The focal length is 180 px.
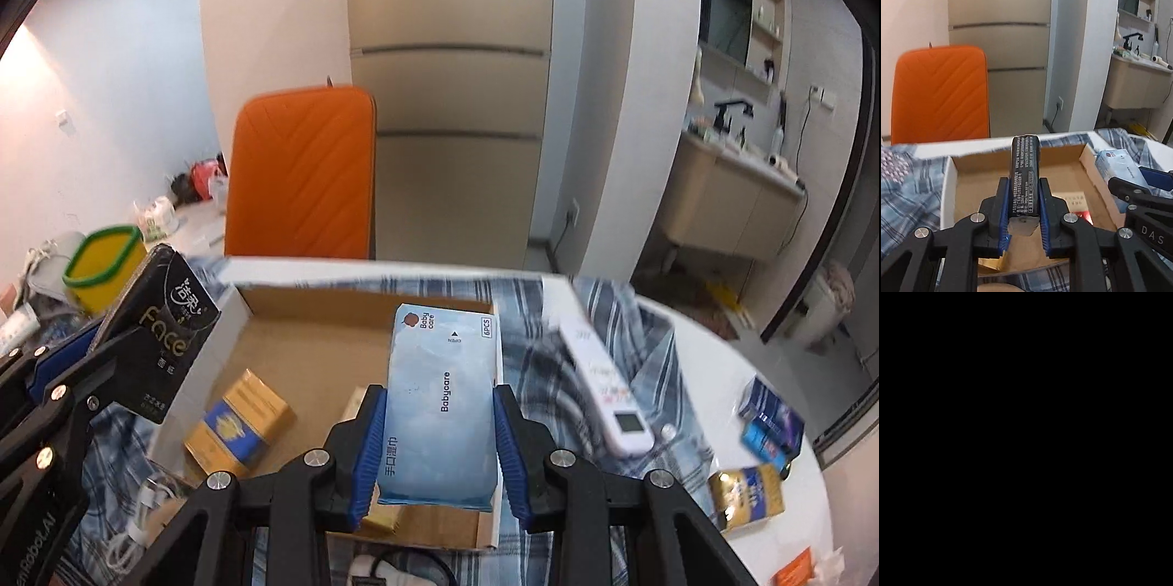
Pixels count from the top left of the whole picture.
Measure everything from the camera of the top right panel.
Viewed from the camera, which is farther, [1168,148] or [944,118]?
[944,118]

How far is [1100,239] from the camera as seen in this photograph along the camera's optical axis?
0.07 m

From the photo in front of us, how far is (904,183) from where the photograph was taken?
0.857ft

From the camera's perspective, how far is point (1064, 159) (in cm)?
32.8

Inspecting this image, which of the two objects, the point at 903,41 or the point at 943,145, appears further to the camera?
the point at 903,41

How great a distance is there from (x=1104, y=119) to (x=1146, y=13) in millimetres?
1286

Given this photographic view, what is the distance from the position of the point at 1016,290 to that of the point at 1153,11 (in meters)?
2.26

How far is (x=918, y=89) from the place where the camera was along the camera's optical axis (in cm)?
48.0

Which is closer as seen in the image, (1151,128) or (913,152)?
(913,152)

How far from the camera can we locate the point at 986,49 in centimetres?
79.5

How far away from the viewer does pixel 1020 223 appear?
0.10 metres

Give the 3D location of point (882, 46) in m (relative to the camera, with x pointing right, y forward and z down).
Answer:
(-1.142, 0.944, -0.767)

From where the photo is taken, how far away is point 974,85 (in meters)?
0.46

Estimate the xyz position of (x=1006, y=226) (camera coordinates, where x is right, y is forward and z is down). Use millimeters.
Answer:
(-10, 83, 39)

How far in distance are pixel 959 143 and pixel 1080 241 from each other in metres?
0.36

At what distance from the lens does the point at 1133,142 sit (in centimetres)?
38.1

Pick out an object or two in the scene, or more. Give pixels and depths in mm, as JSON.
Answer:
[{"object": "black tissue pack", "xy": [1024, 172], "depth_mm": 114}]

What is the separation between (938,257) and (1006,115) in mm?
1028
